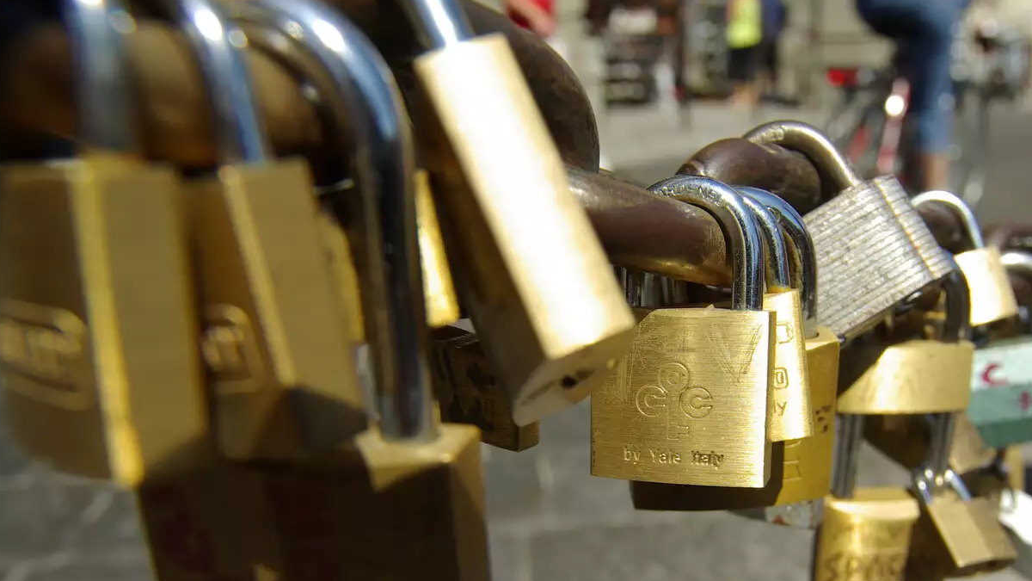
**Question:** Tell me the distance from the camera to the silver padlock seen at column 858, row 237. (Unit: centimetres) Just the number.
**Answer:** 38.6

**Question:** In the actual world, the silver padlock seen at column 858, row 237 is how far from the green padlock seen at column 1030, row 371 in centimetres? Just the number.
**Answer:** 13.2

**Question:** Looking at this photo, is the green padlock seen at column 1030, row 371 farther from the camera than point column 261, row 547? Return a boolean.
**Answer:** true

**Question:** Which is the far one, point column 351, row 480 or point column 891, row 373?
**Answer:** point column 891, row 373

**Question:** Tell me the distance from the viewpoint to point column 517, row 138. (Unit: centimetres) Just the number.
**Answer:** 28.0

